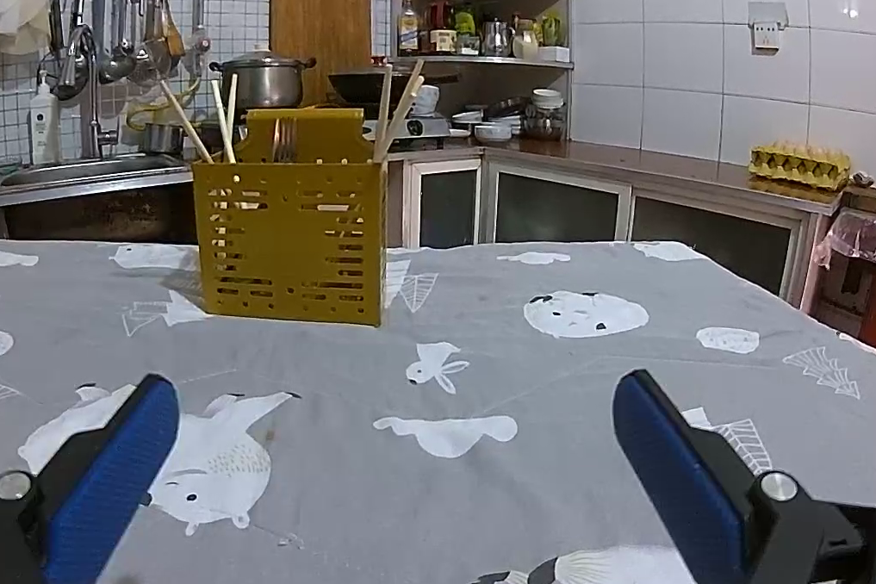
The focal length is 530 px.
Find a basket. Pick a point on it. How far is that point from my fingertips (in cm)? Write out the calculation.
Where the fingertips would meet: pixel (397, 366), depth ≈ 12.9 cm
Basket: pixel (288, 234), depth ≈ 40.5 cm
Forward = object depth − fingertip depth = 40.5 − 12.9 = 27.6 cm
Right of the fingertips ≈ -8.2 cm
Down from the fingertips ≈ -2.5 cm
Distance = √(forward² + right² + down²) = √(27.6² + (-8.2)² + (-2.5)²) = 28.9 cm
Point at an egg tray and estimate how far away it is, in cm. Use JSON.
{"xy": [819, 169], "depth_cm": 108.3}
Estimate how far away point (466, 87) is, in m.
2.25
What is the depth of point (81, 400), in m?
0.28
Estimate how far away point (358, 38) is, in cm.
197.8
